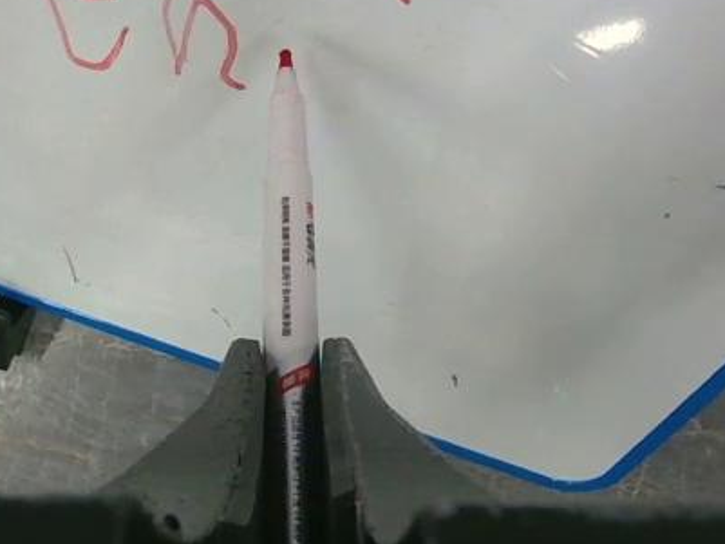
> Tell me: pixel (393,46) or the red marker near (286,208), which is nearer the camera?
Closer: the red marker near (286,208)
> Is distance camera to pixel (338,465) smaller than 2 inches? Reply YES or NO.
NO
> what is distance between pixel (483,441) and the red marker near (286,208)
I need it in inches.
About 6.4 inches.
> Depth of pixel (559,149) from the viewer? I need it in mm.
I'd say 195 millimeters.
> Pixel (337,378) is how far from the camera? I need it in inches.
4.7 inches.
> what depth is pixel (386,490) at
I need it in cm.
Approximately 7.9 centimeters.
